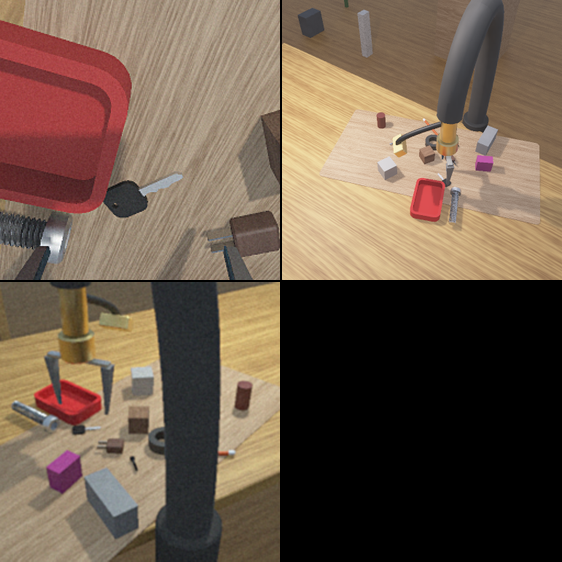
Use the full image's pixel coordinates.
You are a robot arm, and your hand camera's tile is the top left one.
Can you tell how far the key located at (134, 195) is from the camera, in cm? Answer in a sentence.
Looking through the camera, the key located at (134, 195) is about 18.4 centimetres away.
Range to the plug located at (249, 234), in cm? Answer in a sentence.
The picture puts the plug located at (249, 234) at a depth of 17.9 centimetres.
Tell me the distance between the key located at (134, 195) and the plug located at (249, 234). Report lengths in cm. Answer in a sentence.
A straight line from the key located at (134, 195) to the plug located at (249, 234) would be 7.6 centimetres long.
